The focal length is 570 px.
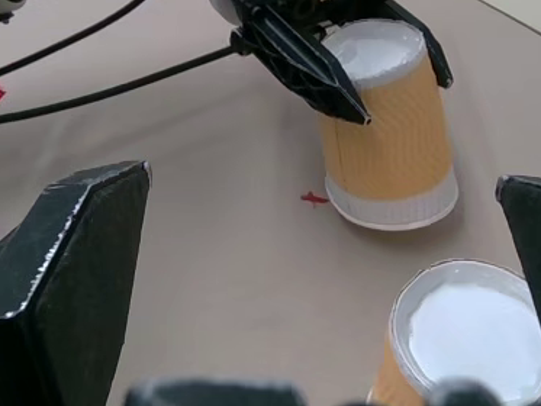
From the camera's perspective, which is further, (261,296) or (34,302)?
(261,296)

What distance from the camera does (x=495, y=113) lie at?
369 mm

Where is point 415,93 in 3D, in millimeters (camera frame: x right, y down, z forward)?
(70, -53, 273)

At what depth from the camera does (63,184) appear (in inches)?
3.17

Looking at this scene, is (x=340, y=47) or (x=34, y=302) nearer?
(x=34, y=302)

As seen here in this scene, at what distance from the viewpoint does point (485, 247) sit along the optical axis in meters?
0.297

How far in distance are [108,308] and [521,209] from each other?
2.68 inches

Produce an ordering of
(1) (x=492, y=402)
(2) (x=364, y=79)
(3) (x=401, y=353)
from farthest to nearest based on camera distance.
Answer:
(2) (x=364, y=79) → (3) (x=401, y=353) → (1) (x=492, y=402)

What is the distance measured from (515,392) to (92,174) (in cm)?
14.9

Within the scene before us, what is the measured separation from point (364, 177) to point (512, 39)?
219 mm

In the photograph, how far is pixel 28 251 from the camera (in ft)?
0.216

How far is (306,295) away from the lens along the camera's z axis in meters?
0.298

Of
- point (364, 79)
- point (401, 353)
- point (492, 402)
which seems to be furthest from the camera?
point (364, 79)

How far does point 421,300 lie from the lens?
0.199 m

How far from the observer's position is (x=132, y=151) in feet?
1.278

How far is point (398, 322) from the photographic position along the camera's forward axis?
196 millimetres

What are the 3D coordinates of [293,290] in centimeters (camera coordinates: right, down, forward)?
(1.2, 4.5, 30.1)

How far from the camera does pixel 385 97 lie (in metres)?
0.269

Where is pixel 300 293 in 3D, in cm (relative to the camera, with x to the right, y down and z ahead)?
(1.5, 4.6, 29.9)

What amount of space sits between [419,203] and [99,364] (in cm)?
24.4

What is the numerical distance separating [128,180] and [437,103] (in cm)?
22.9

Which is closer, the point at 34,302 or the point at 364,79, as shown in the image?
the point at 34,302

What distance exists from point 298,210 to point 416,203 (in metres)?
0.072
